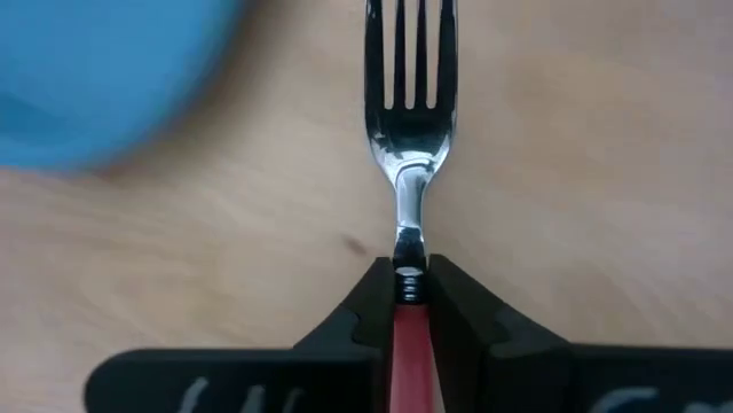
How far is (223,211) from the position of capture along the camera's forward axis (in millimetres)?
128

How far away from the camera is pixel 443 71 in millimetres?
104

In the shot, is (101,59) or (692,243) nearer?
(692,243)

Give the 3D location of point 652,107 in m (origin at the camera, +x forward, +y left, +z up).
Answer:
(0.108, -0.084, 0.030)

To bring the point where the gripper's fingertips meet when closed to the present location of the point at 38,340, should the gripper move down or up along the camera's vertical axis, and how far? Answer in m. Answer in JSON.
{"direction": "down", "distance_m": 0.030}

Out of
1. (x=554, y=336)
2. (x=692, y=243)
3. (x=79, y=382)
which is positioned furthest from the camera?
(x=79, y=382)

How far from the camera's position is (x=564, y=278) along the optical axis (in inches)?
4.32

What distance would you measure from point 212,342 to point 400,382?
7.1 cm

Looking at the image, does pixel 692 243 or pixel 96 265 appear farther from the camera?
pixel 96 265

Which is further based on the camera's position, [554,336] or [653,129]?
[653,129]

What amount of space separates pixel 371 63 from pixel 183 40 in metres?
0.077

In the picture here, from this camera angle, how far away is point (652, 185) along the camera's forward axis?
10.7cm

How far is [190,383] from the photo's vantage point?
0.119 feet

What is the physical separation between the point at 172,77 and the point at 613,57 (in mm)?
132

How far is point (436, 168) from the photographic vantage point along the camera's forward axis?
0.102 meters

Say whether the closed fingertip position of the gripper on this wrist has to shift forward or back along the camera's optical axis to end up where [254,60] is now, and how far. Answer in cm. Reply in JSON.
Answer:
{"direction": "forward", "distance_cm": 2.0}

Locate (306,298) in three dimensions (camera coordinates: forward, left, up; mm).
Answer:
(122, 20, -29)

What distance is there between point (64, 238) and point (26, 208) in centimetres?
2.1

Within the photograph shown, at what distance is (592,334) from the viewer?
0.108 meters

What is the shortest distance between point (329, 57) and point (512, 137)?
65 mm

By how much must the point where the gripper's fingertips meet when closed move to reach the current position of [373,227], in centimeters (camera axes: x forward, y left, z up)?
(1.1, 0.9, 1.3)

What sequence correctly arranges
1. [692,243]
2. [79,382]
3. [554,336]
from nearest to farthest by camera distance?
[554,336] < [692,243] < [79,382]

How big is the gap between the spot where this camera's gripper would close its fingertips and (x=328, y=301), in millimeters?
28

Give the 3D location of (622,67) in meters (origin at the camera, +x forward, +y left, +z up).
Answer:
(0.110, -0.076, 0.042)

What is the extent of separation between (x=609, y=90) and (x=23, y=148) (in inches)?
7.26

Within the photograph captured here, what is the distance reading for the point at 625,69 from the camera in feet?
0.361

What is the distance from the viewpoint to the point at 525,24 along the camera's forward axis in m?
0.115
